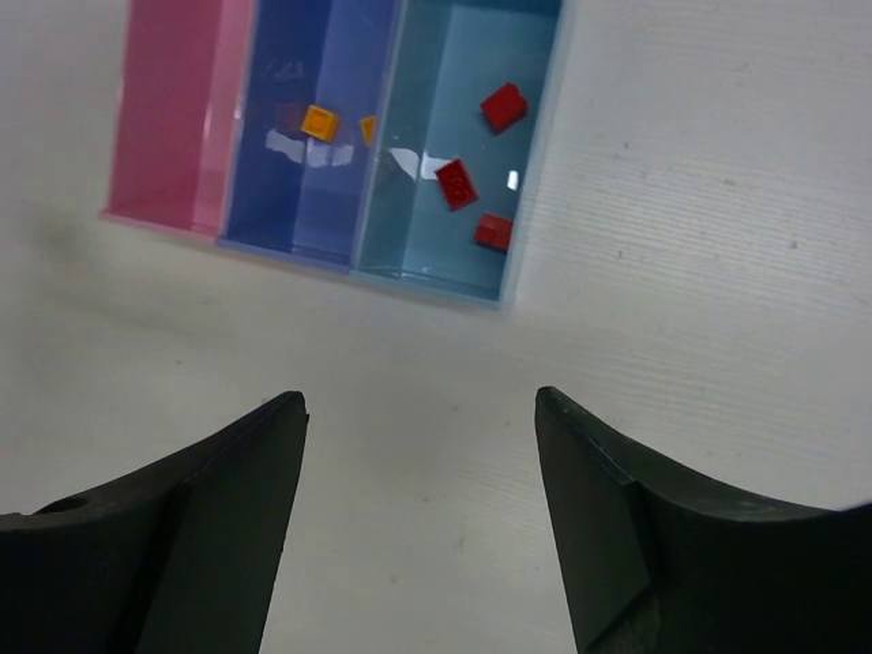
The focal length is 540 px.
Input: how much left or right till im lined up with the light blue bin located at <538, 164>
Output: Just about 2.4 inches to the right.
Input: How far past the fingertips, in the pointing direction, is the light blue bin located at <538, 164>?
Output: Approximately 6.9 inches.
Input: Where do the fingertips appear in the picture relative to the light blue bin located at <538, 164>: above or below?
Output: The fingertips appear below the light blue bin located at <538, 164> in the picture.
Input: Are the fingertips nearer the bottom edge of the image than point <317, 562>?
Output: No.
